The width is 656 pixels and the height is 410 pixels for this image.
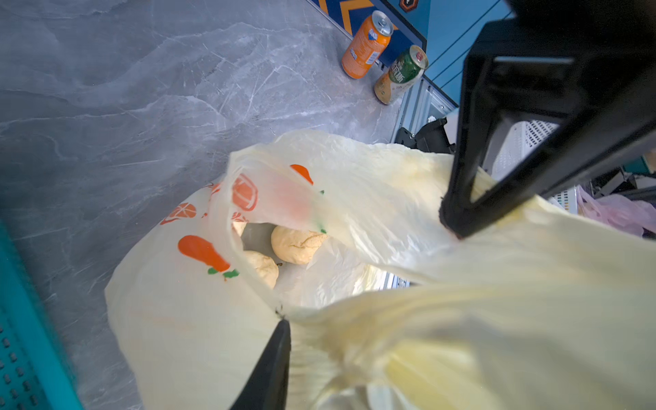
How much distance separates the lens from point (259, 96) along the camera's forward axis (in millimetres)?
428

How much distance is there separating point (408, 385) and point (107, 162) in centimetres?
40.3

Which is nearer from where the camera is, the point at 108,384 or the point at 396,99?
the point at 108,384

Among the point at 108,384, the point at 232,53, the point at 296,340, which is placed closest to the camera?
the point at 296,340

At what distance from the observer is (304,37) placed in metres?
0.514

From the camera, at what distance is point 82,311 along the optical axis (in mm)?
262

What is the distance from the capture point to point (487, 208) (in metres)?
0.118

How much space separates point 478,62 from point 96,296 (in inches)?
16.16

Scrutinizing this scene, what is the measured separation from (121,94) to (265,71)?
9.15 inches

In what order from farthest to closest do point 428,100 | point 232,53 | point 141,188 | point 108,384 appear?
point 428,100
point 232,53
point 141,188
point 108,384

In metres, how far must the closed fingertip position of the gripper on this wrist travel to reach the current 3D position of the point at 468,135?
0.113

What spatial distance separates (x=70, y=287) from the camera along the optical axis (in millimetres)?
262

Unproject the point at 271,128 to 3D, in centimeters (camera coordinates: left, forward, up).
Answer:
(9.2, 42.1, 12.5)

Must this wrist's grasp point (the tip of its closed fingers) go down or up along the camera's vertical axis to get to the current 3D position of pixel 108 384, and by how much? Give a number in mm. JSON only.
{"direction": "down", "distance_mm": 142}

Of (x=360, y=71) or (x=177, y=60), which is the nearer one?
(x=177, y=60)

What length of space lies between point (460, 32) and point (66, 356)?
0.907 metres

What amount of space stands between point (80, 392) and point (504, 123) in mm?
441

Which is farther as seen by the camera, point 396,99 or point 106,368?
point 396,99

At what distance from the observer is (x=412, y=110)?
0.616 metres

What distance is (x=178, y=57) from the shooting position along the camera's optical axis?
1.249ft

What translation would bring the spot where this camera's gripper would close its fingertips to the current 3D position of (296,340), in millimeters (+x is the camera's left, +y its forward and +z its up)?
(12, 9, -9)

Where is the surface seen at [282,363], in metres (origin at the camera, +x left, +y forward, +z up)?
(0.012, 0.071, -0.047)

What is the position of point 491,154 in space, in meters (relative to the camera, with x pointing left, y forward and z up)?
(-0.092, 0.124, 0.024)

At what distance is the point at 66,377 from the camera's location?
233 millimetres

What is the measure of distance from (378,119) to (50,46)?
558 mm

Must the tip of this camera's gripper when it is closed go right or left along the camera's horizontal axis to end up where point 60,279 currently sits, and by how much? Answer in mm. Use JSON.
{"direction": "left", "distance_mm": 297}

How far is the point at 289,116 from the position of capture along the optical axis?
44.5 cm
